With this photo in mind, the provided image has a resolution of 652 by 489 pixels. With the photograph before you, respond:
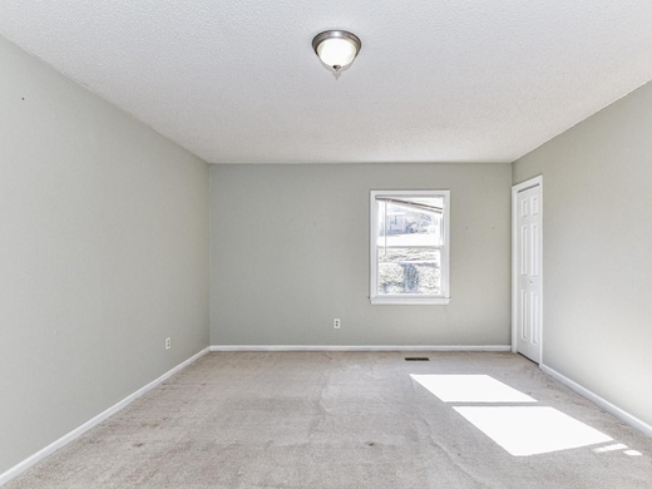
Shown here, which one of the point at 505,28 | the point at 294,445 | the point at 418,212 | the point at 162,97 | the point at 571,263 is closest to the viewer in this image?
the point at 505,28

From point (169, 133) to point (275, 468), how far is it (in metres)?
3.29

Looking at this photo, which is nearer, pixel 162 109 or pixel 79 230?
pixel 79 230

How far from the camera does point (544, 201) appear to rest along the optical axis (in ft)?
14.6

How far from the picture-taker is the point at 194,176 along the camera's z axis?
5.18 m

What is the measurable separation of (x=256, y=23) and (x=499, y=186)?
13.6 feet

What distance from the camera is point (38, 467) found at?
2.47m

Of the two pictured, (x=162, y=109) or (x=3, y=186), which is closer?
(x=3, y=186)

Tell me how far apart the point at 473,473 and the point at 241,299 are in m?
3.88

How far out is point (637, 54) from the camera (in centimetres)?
249

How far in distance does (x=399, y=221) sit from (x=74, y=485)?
4394mm

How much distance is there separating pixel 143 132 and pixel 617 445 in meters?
4.49

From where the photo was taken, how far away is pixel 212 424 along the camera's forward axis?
10.1 ft

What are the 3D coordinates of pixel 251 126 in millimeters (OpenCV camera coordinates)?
(-683, -1089, 3964)

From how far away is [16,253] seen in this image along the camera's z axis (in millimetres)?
2469

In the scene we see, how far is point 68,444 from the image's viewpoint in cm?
277

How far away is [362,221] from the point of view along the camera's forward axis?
5549 millimetres

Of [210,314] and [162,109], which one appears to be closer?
[162,109]

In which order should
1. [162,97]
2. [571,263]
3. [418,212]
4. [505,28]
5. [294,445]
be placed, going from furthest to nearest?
[418,212]
[571,263]
[162,97]
[294,445]
[505,28]

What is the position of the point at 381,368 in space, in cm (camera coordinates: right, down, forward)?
(63, 139, 462)

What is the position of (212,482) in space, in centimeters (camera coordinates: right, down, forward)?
(-63, 132, 227)

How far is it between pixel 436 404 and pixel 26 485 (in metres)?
2.81

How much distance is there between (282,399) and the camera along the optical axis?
11.9 feet
